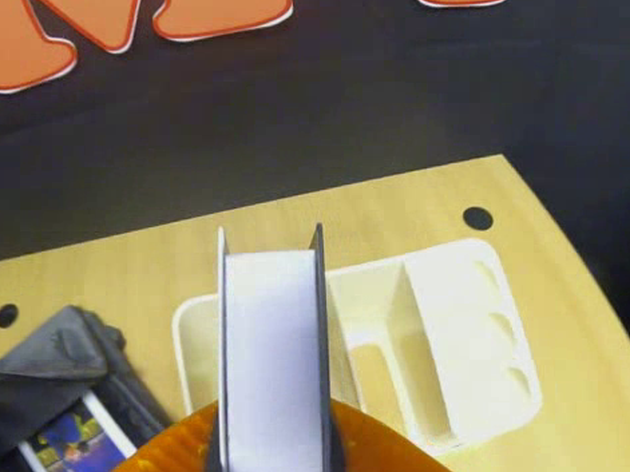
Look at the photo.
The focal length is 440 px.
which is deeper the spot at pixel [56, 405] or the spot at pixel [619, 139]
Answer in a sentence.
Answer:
Of the spot at pixel [56, 405] and the spot at pixel [619, 139], the more distant from the viewpoint is the spot at pixel [619, 139].
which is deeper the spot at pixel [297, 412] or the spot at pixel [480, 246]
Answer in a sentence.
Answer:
Of the spot at pixel [297, 412] and the spot at pixel [480, 246], the more distant from the viewpoint is the spot at pixel [480, 246].
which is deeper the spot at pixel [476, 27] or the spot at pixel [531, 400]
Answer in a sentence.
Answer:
Of the spot at pixel [476, 27] and the spot at pixel [531, 400], the more distant from the viewpoint is the spot at pixel [476, 27].
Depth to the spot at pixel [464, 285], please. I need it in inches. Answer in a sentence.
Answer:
The spot at pixel [464, 285] has a depth from the camera of 17.1 inches.
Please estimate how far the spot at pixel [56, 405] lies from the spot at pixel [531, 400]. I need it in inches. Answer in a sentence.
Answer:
The estimated distance from the spot at pixel [531, 400] to the spot at pixel [56, 405] is 21.5 inches.
